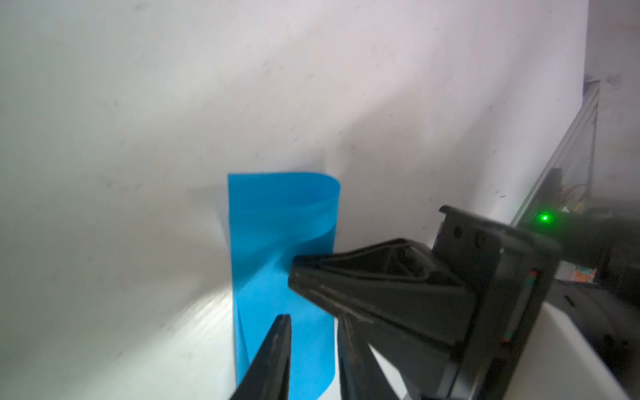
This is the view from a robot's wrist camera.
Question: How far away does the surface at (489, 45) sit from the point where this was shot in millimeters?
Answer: 183 millimeters or so.

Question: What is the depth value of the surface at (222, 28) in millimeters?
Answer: 80 millimeters from the camera.

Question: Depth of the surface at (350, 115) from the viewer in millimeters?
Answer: It's 118 millimeters away.

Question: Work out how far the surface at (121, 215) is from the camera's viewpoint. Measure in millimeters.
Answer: Somewhere near 77 millimeters.

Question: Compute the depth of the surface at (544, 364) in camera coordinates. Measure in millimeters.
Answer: Close to 89 millimeters.

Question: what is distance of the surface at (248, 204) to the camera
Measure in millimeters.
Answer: Looks like 102 millimeters.

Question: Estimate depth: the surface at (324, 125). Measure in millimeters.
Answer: Roughly 111 millimeters.

